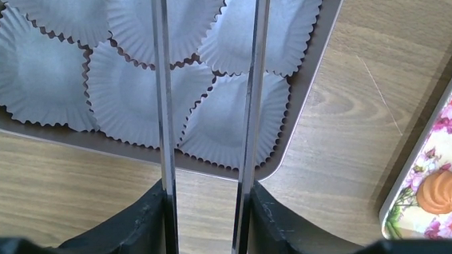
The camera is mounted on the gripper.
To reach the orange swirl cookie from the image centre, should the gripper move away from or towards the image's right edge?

Towards.

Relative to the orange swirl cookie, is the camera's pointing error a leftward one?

Yes.

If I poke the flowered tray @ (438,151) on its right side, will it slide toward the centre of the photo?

Yes.

